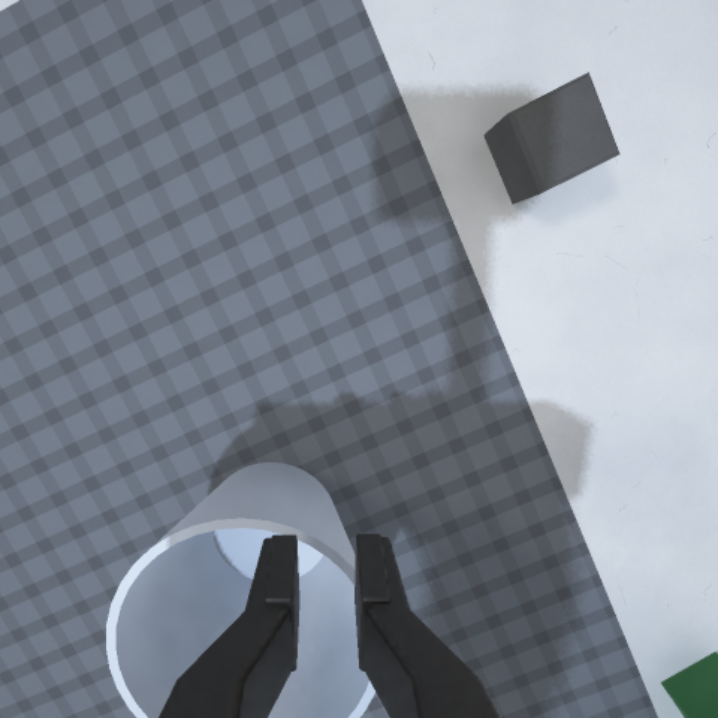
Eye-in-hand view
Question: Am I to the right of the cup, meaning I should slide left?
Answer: Yes

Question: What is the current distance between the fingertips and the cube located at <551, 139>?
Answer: 15.7 centimetres

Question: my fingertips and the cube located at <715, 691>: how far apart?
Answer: 21.8 centimetres

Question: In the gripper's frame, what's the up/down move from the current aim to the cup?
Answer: Down by 7.4 centimetres

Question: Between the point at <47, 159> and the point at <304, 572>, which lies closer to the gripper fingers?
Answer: The point at <304, 572>

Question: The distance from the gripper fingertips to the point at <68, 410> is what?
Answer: 14.8 centimetres

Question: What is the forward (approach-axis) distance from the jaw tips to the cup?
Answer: 5.6 centimetres

